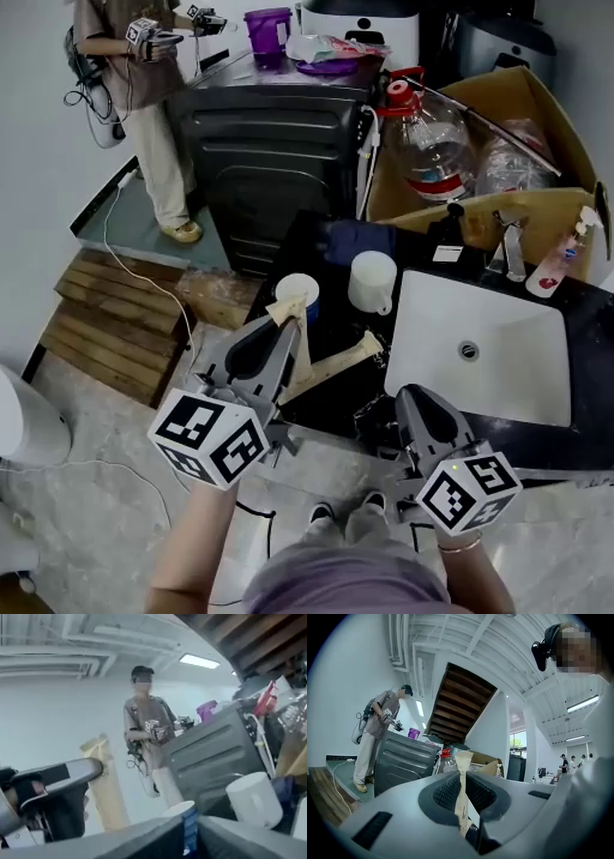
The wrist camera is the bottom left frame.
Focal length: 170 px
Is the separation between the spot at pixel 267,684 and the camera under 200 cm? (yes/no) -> Yes
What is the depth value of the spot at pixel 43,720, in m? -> 1.843 m
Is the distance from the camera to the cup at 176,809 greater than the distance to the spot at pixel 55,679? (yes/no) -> No
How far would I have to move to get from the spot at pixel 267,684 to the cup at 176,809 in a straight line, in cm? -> 122.5 cm
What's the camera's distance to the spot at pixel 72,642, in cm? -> 179.8 cm
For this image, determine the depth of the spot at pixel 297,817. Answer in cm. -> 23.5 cm
